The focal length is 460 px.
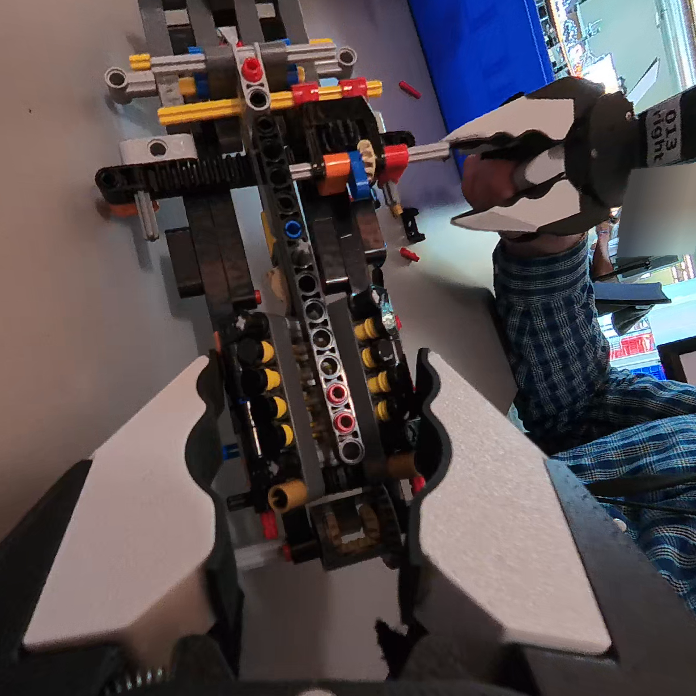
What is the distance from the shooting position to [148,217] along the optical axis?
0.143 m

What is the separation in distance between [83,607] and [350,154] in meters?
0.136

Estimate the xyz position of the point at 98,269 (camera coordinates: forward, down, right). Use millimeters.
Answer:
(144, -24, -79)

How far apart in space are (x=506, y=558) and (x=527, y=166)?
0.354 m

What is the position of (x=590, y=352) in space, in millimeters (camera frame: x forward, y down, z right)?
(535, 9, 271)

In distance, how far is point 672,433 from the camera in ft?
1.356

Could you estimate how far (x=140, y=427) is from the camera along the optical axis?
0.312 feet

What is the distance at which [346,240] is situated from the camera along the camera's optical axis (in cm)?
15.2

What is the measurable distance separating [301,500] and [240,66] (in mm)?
128

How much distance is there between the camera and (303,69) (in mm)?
166

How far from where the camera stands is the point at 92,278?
0.462 ft

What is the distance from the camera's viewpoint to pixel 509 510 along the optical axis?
7.8 cm

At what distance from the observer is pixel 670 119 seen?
0.334 m

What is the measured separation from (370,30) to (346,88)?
0.321 meters

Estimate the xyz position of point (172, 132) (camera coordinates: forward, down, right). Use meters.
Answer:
(0.155, -0.069, -0.058)

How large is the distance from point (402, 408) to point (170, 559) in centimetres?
8.2

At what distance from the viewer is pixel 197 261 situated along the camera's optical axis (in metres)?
0.147

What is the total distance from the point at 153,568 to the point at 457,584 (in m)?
0.045
